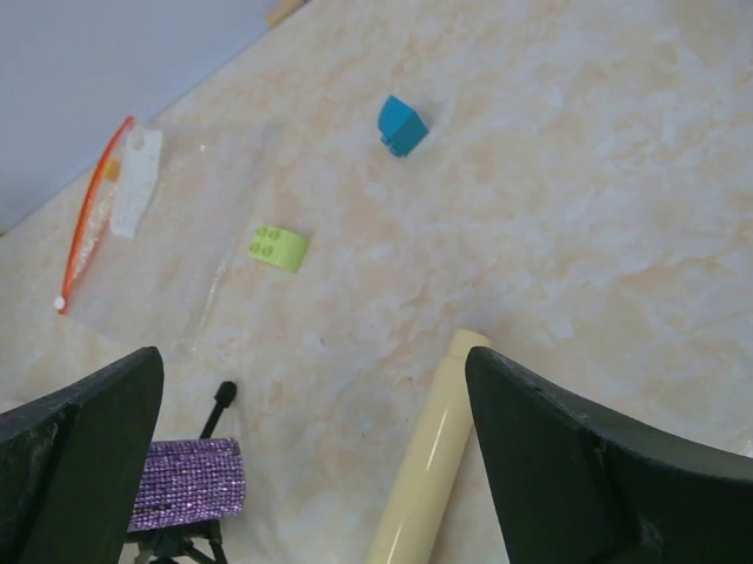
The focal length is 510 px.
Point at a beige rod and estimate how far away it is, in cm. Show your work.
Position in the image: (428, 452)
Edge pixels: (410, 444), (461, 462)
Apparent size = √((461 - 410)² + (462 - 444)²) = 54 px
True size ≈ 3.2 cm
Distance = focal length · true size / apparent size = 510 · 3.2 / 54 = 30.2 cm
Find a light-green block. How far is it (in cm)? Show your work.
Position in the image: (280, 247)
Edge pixels: (271, 264), (285, 229)
Apparent size = √((285 - 271)² + (264 - 229)²) = 38 px
True size ≈ 3.3 cm
Distance = focal length · true size / apparent size = 510 · 3.3 / 38 = 44.3 cm
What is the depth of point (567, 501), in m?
0.089
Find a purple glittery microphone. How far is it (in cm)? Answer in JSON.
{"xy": [187, 482], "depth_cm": 22.6}
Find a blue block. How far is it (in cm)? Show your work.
Position in the image: (401, 126)
Edge pixels: (381, 111), (416, 144)
Apparent size = √((416 - 381)² + (144 - 111)²) = 48 px
True size ≈ 3.9 cm
Distance = focal length · true size / apparent size = 510 · 3.9 / 48 = 41.4 cm
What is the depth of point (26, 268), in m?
0.724
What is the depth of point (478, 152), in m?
0.393
